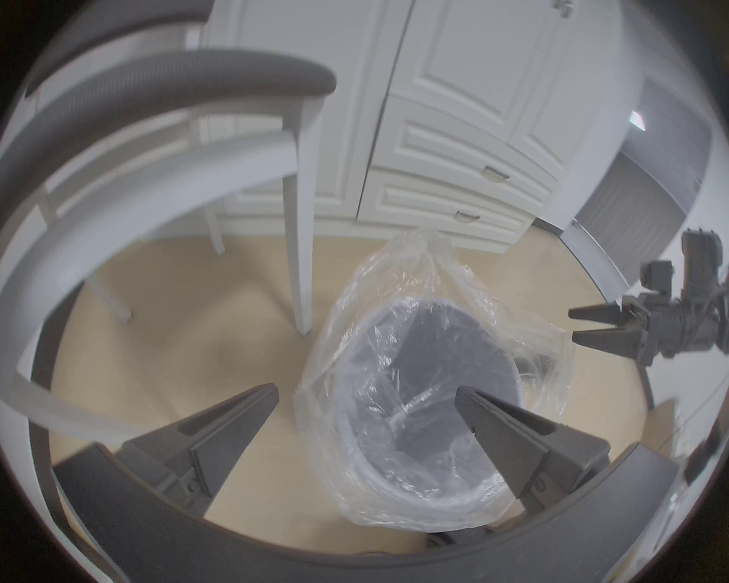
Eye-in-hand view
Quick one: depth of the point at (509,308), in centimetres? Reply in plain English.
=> Looking through the camera, the point at (509,308) is about 63.0 centimetres away.
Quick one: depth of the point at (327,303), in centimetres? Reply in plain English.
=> Looking through the camera, the point at (327,303) is about 48.9 centimetres away.
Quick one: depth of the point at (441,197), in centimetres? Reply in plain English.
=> Looking through the camera, the point at (441,197) is about 57.0 centimetres away.
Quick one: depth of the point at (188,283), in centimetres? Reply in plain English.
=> Looking through the camera, the point at (188,283) is about 42.2 centimetres away.
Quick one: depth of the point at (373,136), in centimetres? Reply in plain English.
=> Looking through the camera, the point at (373,136) is about 40.0 centimetres away.
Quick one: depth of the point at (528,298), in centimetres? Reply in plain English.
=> Looking through the camera, the point at (528,298) is about 70.7 centimetres away.
